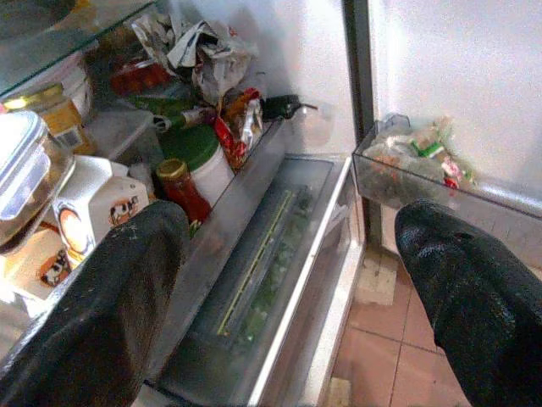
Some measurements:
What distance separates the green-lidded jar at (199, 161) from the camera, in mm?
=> Its depth is about 511 millimetres.
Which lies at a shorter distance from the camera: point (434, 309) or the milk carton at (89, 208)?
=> Point (434, 309), by the look of it.
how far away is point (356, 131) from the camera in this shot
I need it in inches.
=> It's about 25.8 inches away.
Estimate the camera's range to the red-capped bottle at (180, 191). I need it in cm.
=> Approximately 48.1 centimetres.
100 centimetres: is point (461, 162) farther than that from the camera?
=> no
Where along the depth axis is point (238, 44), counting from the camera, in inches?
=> Its depth is about 21.2 inches.
